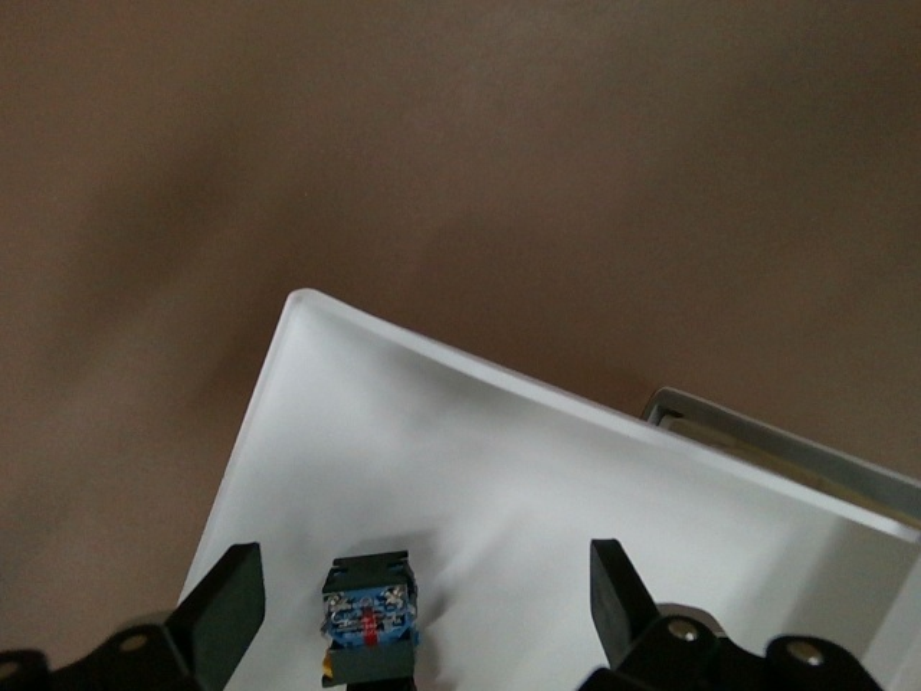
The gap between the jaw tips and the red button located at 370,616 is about 8 centimetres.
